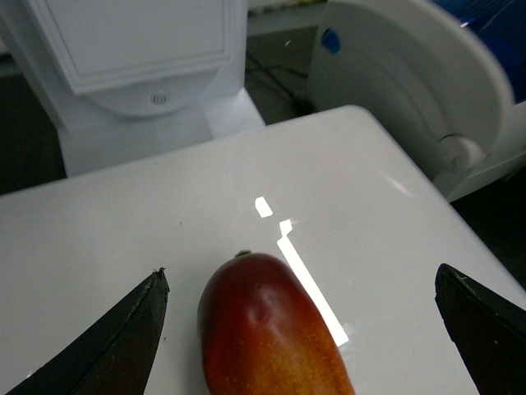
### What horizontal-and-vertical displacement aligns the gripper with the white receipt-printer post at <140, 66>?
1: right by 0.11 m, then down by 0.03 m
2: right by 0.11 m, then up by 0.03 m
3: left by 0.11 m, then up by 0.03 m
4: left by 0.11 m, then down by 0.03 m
3

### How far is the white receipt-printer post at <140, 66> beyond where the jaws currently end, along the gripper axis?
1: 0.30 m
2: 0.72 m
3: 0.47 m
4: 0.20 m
4

